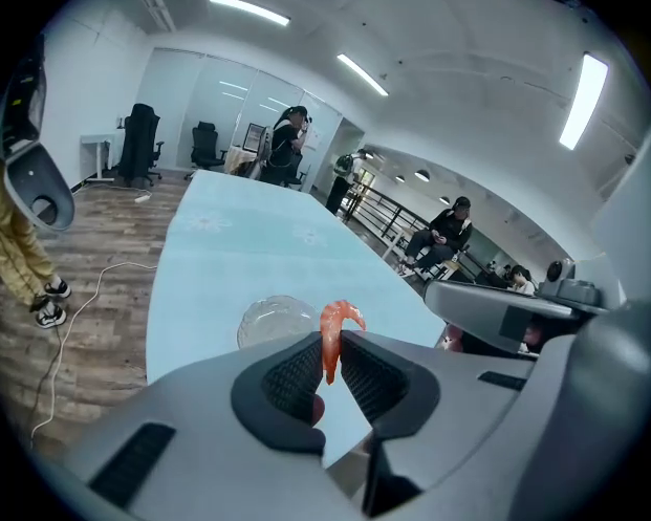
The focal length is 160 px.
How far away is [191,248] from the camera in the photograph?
0.988ft

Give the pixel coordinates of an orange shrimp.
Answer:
[334,339]

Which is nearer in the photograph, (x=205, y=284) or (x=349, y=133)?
(x=205, y=284)

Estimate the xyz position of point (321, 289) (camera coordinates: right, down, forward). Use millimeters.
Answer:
(-10, 74, 393)

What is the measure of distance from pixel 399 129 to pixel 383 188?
1764 millimetres

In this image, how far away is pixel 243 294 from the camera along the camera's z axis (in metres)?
0.286

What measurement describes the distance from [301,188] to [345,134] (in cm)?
233.5

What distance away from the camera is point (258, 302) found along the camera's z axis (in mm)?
262

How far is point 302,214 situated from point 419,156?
3.785 metres

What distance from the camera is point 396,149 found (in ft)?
10.820

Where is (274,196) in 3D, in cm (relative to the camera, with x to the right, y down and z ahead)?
(-28.0, -34.9, 80.4)

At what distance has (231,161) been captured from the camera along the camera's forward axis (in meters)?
2.074

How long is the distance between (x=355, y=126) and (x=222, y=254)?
502.0cm

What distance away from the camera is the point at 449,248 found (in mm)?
1778

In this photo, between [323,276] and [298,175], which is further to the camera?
[298,175]

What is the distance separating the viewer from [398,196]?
13.392 ft

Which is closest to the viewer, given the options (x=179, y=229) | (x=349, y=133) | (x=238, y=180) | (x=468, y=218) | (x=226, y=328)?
(x=226, y=328)

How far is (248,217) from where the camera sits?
0.520 meters
